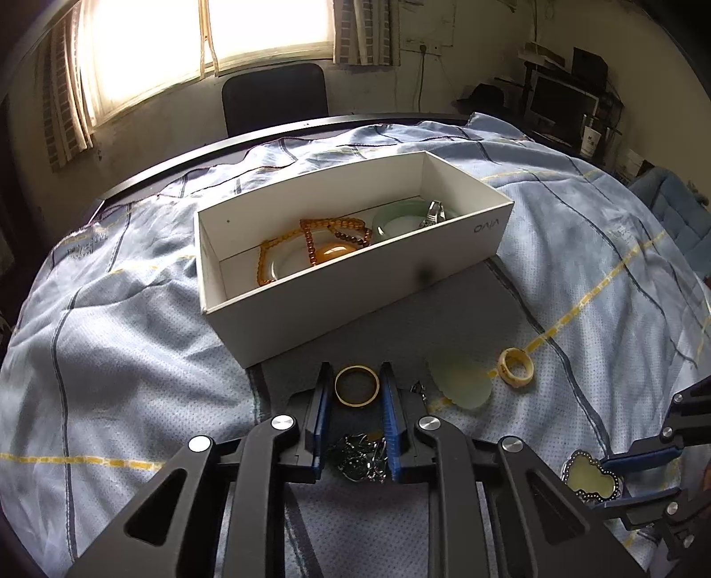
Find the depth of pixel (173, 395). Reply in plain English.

From where the picture was taken, pixel (173, 395) is about 0.109 metres away.

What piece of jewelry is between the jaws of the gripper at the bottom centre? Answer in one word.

Ring

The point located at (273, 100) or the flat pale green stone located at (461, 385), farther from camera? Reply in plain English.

Between the point located at (273, 100) and the flat pale green stone located at (461, 385), the one lying at greater depth is the point located at (273, 100).

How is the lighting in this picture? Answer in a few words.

Bright window, dimmer room

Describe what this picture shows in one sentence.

Dark gripper jaws hover over a bluish striped cloth where a white box of jewelry sits, with a ring and other small trinkets nearby and a bright window in the background.

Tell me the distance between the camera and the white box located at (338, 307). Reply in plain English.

Seen from the camera, the white box located at (338, 307) lies at a depth of 0.131 metres.

